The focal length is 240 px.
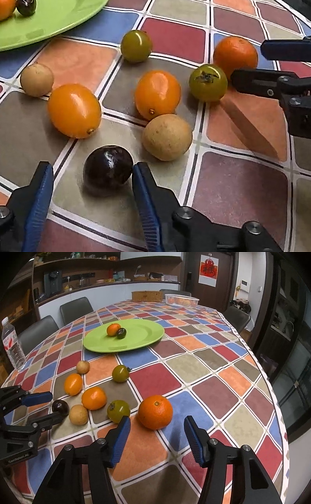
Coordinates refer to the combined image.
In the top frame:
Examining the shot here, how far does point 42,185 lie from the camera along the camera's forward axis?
9.2 centimetres

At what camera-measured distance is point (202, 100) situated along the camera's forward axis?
0.559 ft

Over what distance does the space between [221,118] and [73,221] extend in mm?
122

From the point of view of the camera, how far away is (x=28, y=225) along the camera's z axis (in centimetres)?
6.9

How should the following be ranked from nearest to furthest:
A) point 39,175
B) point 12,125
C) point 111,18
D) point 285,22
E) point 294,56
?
point 39,175
point 12,125
point 294,56
point 111,18
point 285,22

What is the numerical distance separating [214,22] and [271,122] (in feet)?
0.474

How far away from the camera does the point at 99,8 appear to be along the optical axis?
21.7 centimetres

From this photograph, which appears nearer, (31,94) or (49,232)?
(49,232)

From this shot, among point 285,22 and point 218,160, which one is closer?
point 218,160

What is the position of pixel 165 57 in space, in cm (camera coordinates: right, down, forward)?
(1.1, -6.0, 20.7)

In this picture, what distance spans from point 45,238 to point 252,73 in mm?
165

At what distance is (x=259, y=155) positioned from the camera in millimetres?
158

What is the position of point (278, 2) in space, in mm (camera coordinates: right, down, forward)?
(230, -200, 337)

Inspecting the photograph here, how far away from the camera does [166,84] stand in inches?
5.97

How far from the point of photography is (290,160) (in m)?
0.159

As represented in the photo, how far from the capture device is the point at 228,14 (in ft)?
0.926

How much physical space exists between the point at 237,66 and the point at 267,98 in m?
0.043
